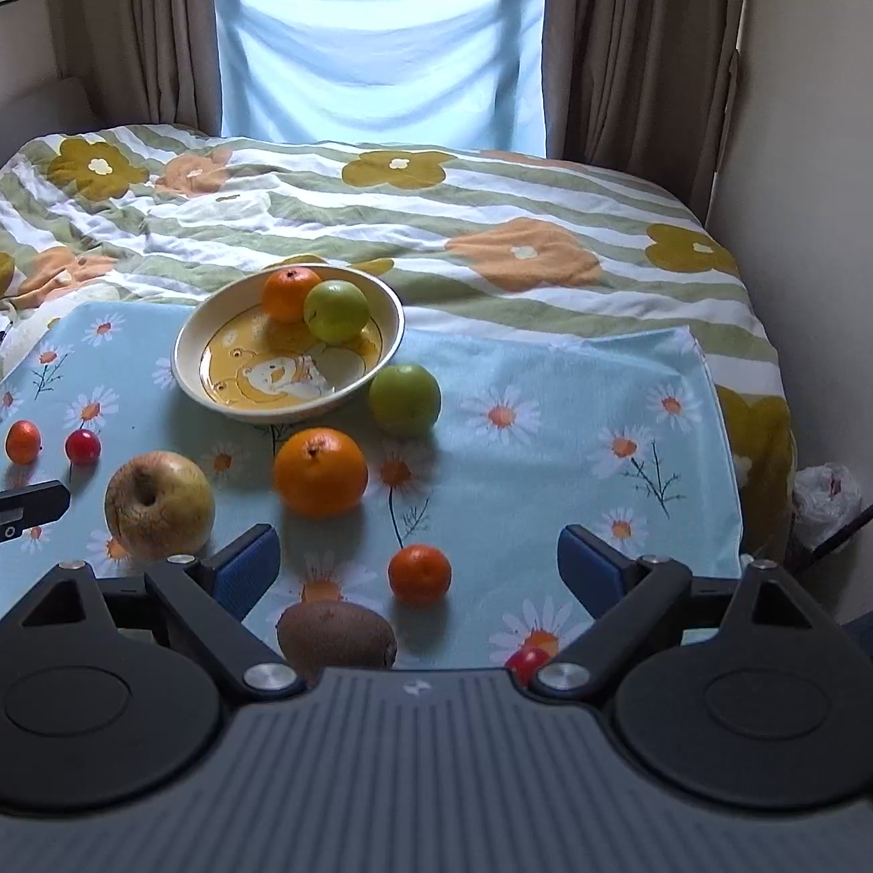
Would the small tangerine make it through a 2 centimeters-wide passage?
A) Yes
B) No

B

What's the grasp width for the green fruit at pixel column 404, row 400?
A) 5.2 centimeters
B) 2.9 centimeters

A

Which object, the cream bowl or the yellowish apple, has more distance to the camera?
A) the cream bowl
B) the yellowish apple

A

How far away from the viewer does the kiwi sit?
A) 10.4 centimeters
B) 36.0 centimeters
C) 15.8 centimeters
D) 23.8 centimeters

D

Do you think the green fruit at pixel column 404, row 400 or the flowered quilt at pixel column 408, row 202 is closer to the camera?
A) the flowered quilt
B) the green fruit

B

